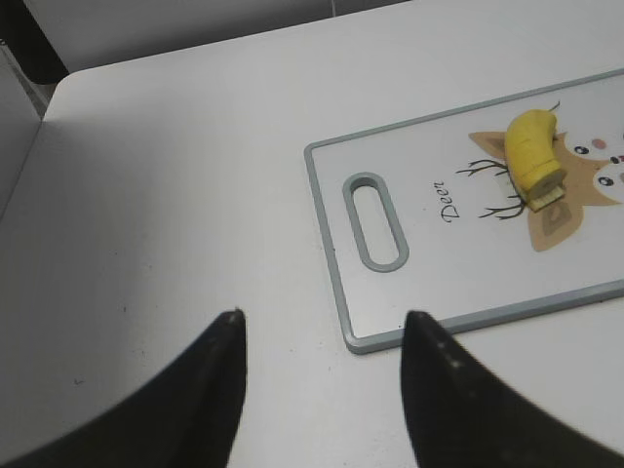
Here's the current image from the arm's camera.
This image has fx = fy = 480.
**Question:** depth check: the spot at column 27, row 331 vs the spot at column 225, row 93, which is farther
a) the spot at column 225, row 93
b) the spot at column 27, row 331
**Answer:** a)

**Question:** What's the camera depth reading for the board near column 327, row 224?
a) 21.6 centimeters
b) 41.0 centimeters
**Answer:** b)

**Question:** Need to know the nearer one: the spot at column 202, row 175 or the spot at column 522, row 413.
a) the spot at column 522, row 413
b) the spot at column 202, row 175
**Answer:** a)

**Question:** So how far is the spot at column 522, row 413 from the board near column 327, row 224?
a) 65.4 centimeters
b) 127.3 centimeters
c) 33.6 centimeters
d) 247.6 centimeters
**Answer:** c)

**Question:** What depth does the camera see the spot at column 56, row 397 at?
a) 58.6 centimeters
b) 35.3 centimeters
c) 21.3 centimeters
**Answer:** b)

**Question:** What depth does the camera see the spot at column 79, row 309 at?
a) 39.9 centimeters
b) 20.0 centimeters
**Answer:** a)

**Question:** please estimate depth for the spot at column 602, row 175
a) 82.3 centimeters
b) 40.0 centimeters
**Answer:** b)

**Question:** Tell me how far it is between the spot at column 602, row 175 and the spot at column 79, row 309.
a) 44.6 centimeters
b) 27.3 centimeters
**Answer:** a)

